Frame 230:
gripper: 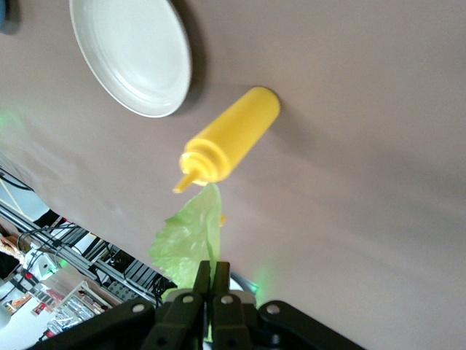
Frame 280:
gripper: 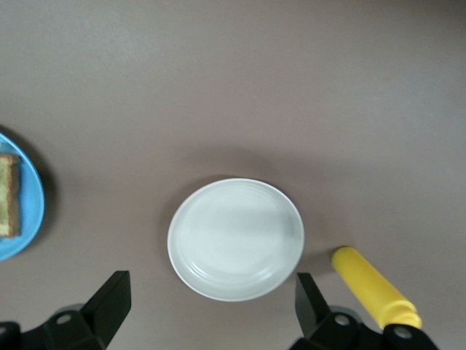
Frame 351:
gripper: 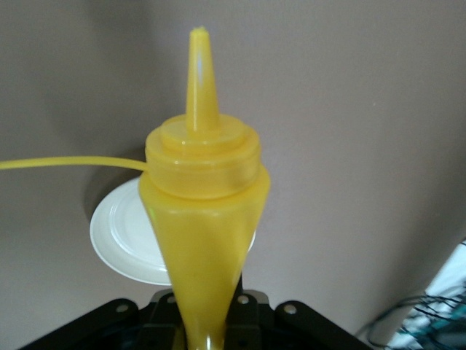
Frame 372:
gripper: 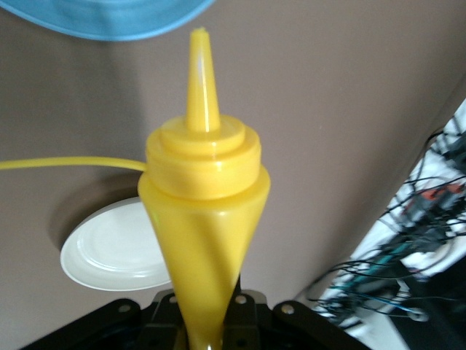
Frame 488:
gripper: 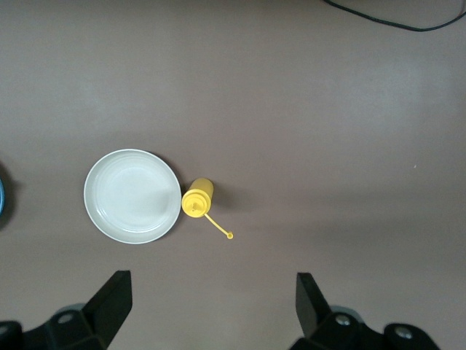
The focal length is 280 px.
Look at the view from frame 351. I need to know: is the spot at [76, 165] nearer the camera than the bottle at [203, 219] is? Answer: no
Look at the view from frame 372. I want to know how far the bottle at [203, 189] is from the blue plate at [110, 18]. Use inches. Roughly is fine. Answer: Around 6 inches, point to point.
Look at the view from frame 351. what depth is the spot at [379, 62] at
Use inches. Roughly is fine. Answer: Around 11 inches.
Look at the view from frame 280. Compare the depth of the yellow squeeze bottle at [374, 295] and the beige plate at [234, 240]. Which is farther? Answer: The beige plate is further away.
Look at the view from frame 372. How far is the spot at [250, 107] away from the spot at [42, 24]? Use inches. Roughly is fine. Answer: Estimated: 7 inches.
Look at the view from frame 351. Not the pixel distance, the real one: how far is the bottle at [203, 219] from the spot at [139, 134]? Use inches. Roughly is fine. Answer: approx 9 inches
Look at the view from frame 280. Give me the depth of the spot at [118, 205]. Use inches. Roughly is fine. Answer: 16 inches, roughly.
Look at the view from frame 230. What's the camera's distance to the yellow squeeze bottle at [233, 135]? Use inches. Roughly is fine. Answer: About 11 inches.
